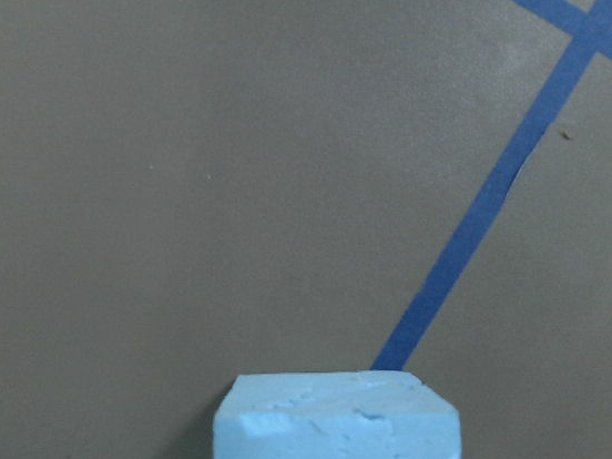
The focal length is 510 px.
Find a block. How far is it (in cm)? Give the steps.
Position in the image: (358, 448)
Opposite edges: (214, 449), (460, 449)
Size in the image = 460 − 214 = 246 px
True size ≈ 6.0 cm
Depth = focal length × true size ÷ size in the image = 510 × 6.0 ÷ 246 = 12.4 cm
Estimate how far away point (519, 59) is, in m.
0.187
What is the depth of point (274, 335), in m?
0.187
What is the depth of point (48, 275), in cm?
18.8
